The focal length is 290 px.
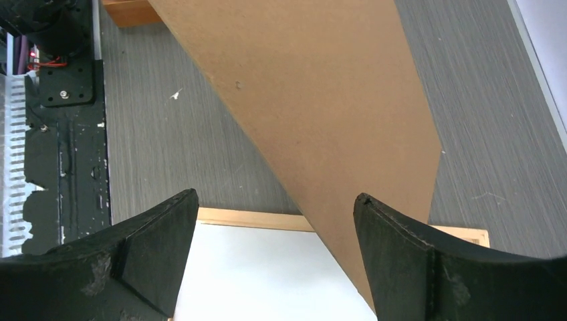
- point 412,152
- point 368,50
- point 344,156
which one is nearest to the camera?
point 344,156

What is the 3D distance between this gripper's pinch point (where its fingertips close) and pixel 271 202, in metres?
0.257

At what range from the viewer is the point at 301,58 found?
17.7 centimetres

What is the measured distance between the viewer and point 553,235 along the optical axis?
0.431 meters

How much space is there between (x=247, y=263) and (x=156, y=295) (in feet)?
0.959

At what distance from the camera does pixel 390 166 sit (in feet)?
0.899

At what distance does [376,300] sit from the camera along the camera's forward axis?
0.115m

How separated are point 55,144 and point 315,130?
388 millimetres

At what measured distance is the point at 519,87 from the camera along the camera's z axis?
486mm

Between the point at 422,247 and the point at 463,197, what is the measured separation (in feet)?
1.395

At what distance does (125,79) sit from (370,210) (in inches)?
16.80

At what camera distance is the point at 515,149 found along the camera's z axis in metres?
0.458

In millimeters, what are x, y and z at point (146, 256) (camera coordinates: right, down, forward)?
(-44, 30, 94)

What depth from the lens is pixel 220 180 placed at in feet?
1.324

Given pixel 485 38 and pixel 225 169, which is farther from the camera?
pixel 485 38

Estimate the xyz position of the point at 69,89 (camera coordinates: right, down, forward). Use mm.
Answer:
(-296, -105, 403)

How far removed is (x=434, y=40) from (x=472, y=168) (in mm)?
225

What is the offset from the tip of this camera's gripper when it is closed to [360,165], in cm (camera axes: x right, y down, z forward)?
(6.5, -1.7, 7.5)

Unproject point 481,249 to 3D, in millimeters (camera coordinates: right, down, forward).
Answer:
(55, 23, 77)

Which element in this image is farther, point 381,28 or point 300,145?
point 381,28

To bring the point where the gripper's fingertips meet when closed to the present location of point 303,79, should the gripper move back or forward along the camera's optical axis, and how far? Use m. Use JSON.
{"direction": "forward", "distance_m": 0.028}

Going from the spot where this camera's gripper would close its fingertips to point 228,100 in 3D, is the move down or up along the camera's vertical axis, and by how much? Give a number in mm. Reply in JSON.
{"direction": "up", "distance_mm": 48}

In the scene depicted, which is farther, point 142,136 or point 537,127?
point 537,127

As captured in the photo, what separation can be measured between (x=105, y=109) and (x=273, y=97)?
35.5cm

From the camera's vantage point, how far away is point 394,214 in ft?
0.360

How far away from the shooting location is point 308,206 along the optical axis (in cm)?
17.1

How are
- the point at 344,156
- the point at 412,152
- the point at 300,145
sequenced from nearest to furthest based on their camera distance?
the point at 300,145 → the point at 344,156 → the point at 412,152
